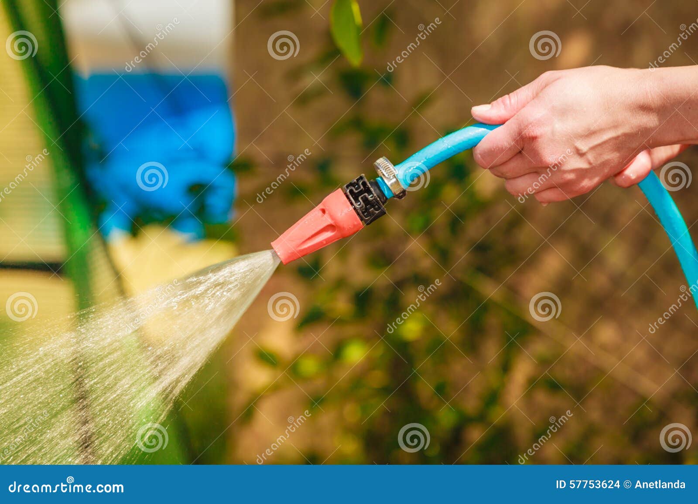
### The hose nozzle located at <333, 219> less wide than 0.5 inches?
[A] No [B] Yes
[A] No

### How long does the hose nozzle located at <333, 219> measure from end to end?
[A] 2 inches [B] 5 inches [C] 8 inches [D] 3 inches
[D] 3 inches

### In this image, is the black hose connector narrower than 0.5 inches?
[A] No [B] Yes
[A] No

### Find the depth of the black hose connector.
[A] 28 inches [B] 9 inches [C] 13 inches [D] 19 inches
[D] 19 inches

